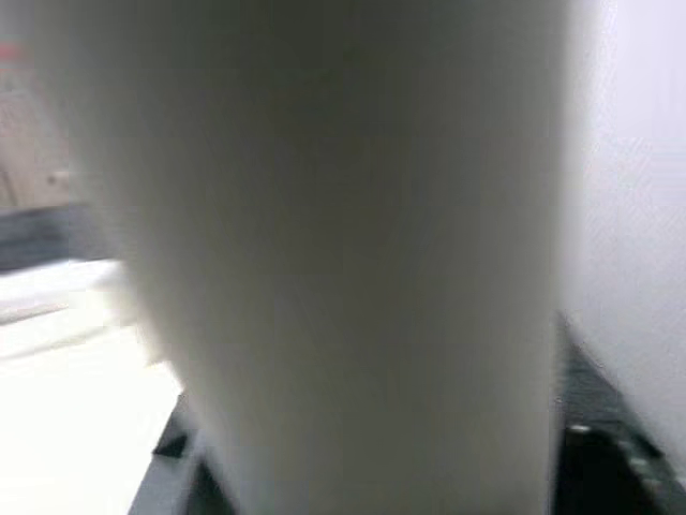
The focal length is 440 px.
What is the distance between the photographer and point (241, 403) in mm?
56

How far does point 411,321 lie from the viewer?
1.91 inches

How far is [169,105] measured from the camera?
0.136ft

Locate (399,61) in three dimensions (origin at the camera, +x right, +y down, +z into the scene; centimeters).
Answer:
(0.5, -1.7, 4.0)

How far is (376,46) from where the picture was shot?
0.039 m

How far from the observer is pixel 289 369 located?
0.052 meters

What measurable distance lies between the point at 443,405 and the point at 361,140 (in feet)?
0.113

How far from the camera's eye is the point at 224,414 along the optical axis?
59 mm

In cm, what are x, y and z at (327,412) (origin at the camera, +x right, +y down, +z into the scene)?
(-0.2, 2.1, 5.5)

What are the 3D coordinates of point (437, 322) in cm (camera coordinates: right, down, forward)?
(1.1, 0.8, 4.9)

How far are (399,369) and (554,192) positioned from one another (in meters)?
0.027

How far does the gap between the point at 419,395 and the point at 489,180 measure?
0.027 meters

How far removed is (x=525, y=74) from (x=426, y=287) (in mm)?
24

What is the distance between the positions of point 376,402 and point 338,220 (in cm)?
2.5

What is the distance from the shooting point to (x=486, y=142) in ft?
0.143

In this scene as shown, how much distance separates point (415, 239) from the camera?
0.045 meters

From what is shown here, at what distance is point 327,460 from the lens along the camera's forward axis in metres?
0.059
